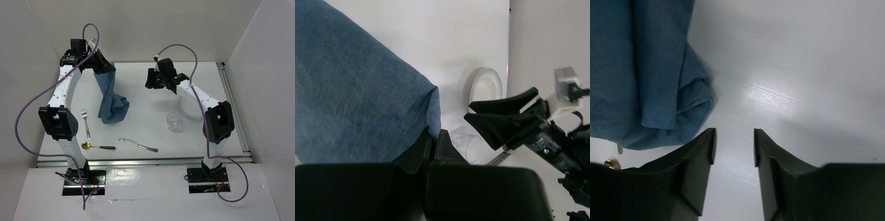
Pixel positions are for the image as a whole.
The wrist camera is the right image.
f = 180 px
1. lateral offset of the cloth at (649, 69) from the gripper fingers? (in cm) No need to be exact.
For the cloth at (649, 69): 16 cm to the left.
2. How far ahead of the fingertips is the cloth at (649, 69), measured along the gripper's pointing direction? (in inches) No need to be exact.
The cloth at (649, 69) is 7 in ahead.
